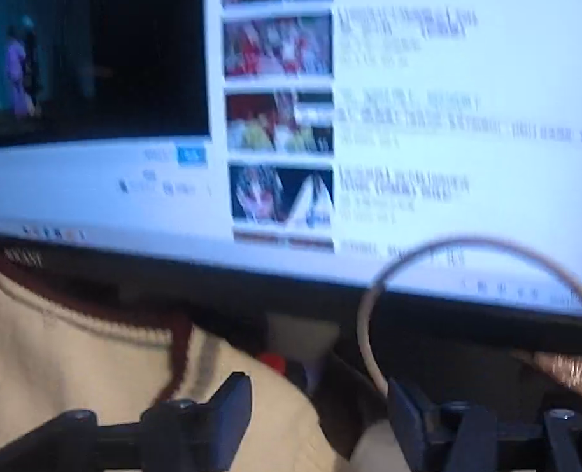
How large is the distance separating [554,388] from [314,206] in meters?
0.156

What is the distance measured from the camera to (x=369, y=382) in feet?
0.771

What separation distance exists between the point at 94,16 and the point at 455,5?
156 millimetres

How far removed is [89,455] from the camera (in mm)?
72

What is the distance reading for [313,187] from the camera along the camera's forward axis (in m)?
0.178

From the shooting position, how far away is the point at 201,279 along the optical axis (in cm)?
21.4

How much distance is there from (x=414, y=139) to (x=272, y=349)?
150mm

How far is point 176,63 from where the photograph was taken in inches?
7.20

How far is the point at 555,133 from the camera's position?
0.138m

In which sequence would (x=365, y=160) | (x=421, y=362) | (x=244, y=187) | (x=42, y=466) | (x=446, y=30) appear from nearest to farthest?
(x=42, y=466) < (x=446, y=30) < (x=365, y=160) < (x=244, y=187) < (x=421, y=362)

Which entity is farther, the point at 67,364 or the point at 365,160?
the point at 67,364

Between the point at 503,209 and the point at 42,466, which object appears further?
the point at 503,209

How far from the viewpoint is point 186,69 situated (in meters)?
0.182

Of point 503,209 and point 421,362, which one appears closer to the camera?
point 503,209

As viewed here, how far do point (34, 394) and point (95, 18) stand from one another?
7.49 inches

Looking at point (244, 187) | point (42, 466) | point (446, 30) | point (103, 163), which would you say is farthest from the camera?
point (103, 163)

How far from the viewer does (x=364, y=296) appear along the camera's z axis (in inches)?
7.26

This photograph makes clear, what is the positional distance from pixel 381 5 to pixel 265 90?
0.175ft

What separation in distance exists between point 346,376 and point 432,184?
0.421 feet

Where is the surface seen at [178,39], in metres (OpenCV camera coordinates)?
(-0.047, -0.081, 0.179)

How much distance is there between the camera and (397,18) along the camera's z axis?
14.6cm

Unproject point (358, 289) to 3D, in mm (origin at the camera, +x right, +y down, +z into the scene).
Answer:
(26, 21, 185)

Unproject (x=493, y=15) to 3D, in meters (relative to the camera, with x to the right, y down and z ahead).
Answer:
(0.065, -0.074, 0.134)
